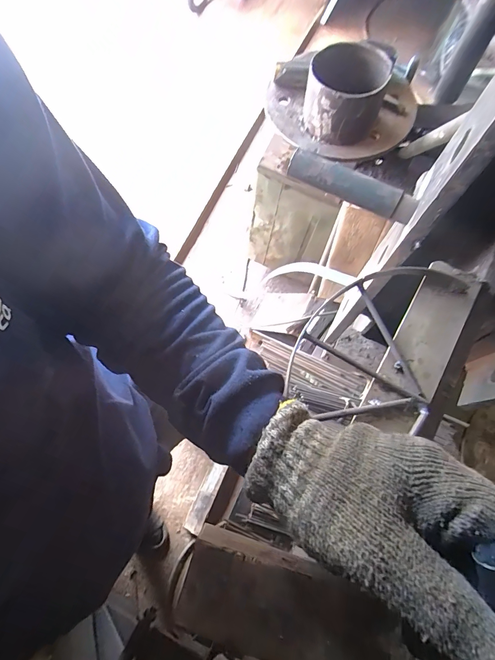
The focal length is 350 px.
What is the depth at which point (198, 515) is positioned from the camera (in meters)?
1.082

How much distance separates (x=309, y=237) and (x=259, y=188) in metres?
0.216

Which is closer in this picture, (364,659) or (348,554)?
(348,554)

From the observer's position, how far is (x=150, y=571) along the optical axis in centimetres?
106.3

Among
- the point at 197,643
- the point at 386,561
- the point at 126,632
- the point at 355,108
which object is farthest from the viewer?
the point at 126,632

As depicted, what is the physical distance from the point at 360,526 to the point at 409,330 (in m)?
0.199

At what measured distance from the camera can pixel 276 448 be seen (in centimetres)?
19.7

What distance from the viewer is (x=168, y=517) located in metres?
1.120

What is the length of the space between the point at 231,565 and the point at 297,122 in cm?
57.6

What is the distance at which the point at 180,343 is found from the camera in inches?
9.99

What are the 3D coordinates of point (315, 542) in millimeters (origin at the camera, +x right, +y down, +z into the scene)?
(33, 103, 169)

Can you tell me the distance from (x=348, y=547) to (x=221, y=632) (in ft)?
0.372

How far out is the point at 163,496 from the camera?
3.730ft

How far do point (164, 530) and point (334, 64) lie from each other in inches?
49.24

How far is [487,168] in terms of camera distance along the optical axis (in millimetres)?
283

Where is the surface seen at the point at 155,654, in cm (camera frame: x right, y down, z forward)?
(-18.1, 64.2, 68.7)

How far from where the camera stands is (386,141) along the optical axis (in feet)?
1.734

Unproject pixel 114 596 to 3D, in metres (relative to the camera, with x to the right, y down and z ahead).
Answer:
(-0.390, 0.781, 1.020)

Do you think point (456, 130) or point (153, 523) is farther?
point (153, 523)

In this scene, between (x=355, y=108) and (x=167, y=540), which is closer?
(x=355, y=108)

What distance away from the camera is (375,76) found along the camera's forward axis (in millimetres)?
505

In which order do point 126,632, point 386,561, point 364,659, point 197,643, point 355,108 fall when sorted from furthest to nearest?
point 126,632, point 197,643, point 355,108, point 364,659, point 386,561

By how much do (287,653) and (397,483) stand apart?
13.2 centimetres
